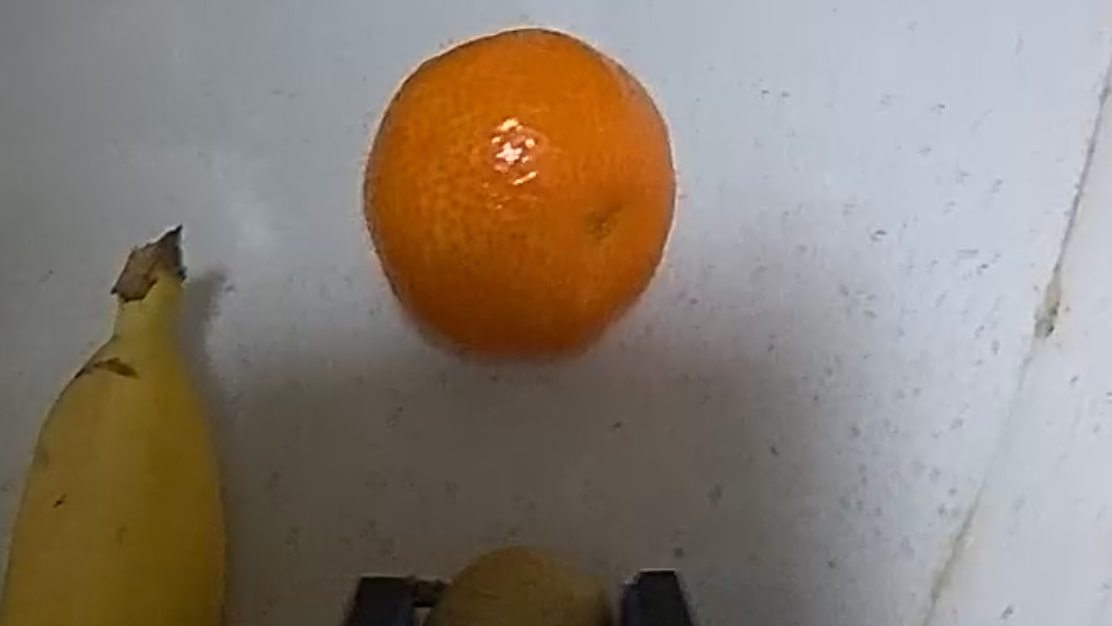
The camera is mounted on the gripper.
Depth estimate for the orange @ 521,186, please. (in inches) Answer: About 5.2 in.
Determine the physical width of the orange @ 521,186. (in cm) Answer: About 4.3 cm.
